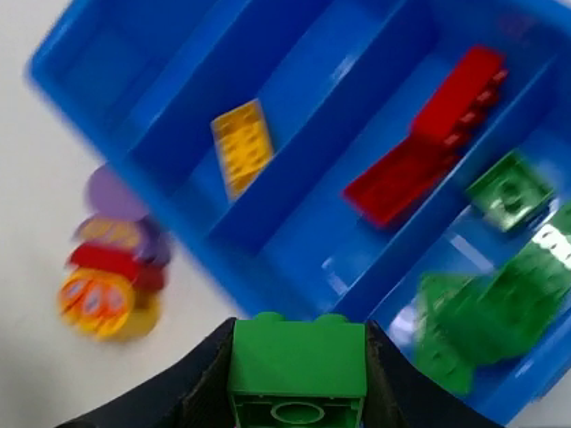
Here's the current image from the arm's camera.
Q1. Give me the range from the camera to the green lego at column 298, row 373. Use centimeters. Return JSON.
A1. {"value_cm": 12.3}

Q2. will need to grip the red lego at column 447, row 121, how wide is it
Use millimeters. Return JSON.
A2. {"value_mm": 28}

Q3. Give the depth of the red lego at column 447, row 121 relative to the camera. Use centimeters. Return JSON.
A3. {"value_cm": 27.4}

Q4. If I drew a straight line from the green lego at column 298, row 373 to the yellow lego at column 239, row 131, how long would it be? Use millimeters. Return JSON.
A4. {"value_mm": 258}

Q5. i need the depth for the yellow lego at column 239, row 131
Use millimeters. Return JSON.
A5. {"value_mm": 349}

